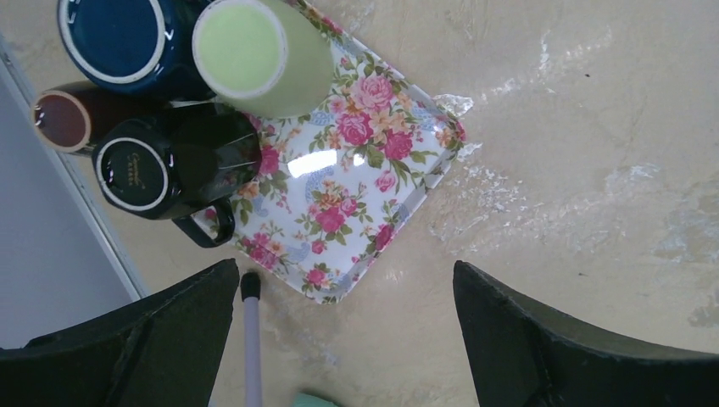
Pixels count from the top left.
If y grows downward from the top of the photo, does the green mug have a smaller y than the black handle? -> yes
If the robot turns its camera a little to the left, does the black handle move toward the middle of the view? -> yes
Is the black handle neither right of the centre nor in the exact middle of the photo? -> yes
